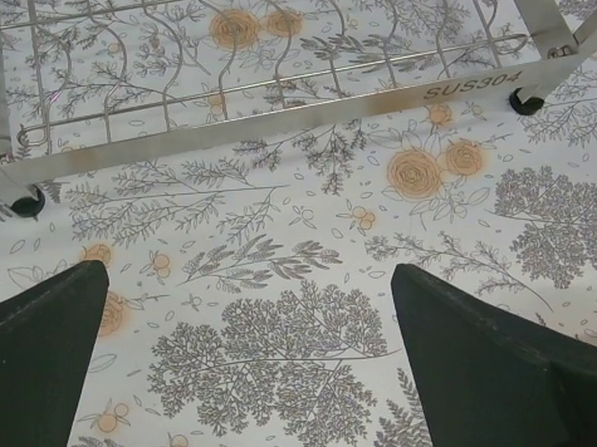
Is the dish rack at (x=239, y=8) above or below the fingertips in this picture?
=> Above.
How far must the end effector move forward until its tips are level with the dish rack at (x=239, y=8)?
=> About 30.6 cm.
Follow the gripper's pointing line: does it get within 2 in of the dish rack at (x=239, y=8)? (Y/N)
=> N.
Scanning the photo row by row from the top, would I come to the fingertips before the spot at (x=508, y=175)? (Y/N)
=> N.
